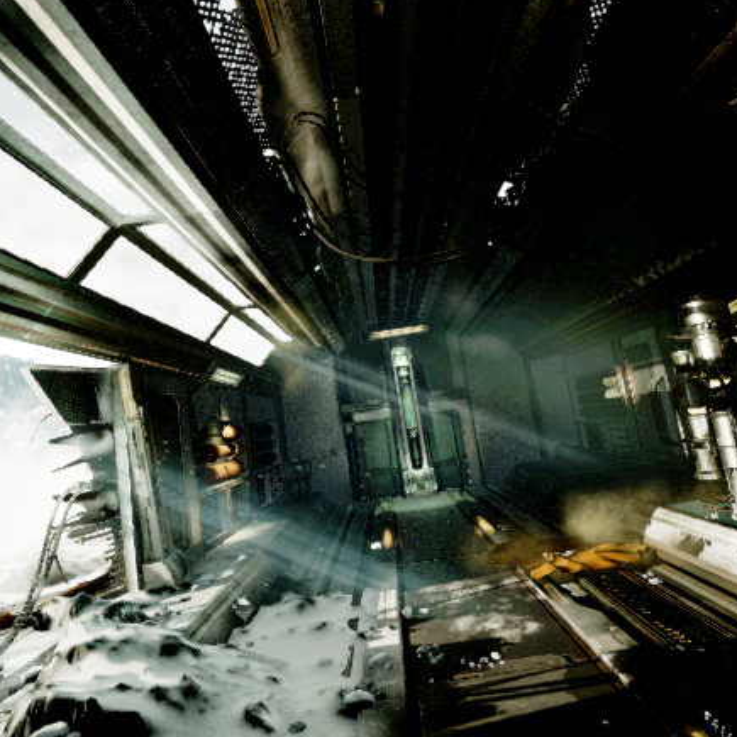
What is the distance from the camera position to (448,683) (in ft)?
13.9

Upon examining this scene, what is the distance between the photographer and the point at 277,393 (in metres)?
15.2

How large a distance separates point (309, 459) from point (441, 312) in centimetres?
543

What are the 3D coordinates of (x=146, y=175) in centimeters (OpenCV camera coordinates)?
(-166, -145, 397)

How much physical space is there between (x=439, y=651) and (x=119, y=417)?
4.31 m

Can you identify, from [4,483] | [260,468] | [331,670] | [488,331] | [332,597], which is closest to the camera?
[331,670]

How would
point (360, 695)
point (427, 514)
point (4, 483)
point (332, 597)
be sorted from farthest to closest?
point (4, 483), point (427, 514), point (332, 597), point (360, 695)

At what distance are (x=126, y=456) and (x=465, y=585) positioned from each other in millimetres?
4244

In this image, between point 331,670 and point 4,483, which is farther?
point 4,483

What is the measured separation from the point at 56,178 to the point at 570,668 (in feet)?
17.1

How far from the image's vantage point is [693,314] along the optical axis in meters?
6.06

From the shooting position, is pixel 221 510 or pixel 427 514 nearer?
pixel 221 510

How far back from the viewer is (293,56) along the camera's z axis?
385 centimetres

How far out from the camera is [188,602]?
5.81 m

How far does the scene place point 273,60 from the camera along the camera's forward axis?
12.2ft

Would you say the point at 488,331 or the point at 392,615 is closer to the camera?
the point at 392,615

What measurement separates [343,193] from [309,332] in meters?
4.64

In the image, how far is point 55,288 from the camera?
180 inches

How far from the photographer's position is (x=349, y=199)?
277 inches

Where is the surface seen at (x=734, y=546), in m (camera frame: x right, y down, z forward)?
(3.60, 1.73, 5.43)

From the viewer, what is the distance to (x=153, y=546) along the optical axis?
6342mm

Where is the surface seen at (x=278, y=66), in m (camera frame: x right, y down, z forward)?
(-0.65, -2.18, 3.81)

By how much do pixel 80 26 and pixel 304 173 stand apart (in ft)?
9.79
